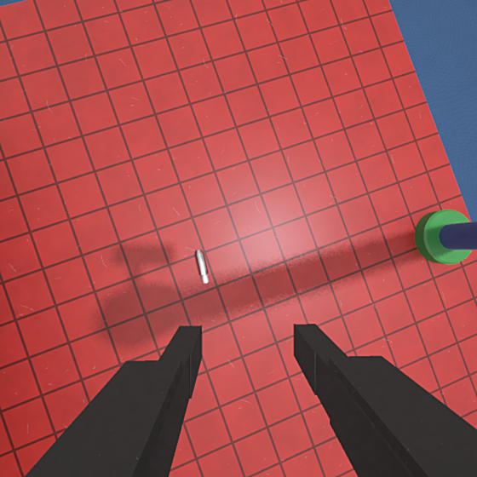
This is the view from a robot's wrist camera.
Projected onto the approach axis, the distance from the fingertips to the plug comes to 183 mm.
The horizontal offset in the image from the tool tip to the plug is 55 mm to the left.
From the fingertips, the nearer of the spot at (246, 44) and the spot at (397, 199) is the spot at (397, 199).
For alignment with the spot at (3, 318), the direction of travel is left.
To face the plug head-on, the arm should shift in its camera frame up.
Looking down the gripper's axis, the fingertips are behind the spot at (3, 318) by 181 mm.
